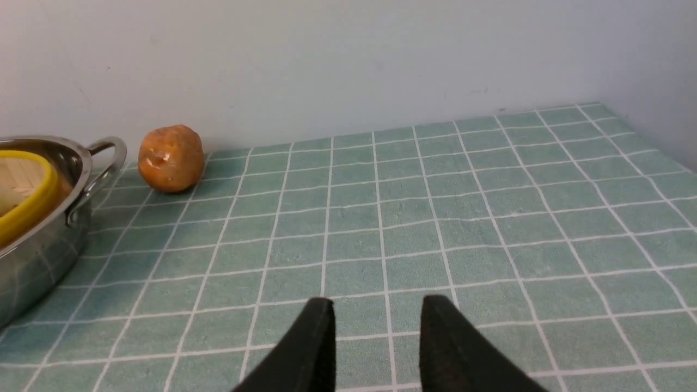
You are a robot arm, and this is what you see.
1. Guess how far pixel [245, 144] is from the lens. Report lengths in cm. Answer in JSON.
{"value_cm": 60.1}
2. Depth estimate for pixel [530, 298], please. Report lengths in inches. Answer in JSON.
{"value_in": 13.2}
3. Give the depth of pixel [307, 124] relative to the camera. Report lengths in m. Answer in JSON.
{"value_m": 0.585}
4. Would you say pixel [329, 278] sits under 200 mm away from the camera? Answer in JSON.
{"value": false}
